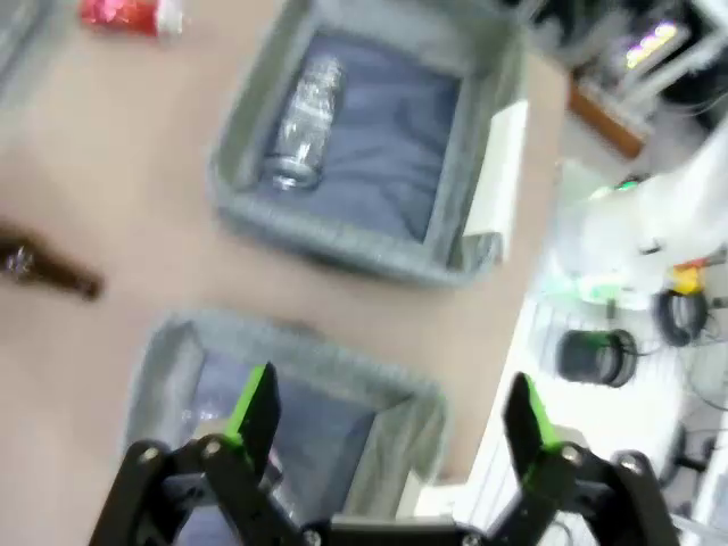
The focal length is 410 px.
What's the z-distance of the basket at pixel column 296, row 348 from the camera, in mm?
266 millimeters

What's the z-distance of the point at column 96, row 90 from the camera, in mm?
346 millimeters

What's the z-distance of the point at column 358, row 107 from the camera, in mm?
392 millimeters

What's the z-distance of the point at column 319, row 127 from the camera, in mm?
344 millimeters

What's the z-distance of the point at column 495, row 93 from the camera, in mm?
382 millimeters

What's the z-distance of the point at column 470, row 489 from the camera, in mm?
514 millimeters

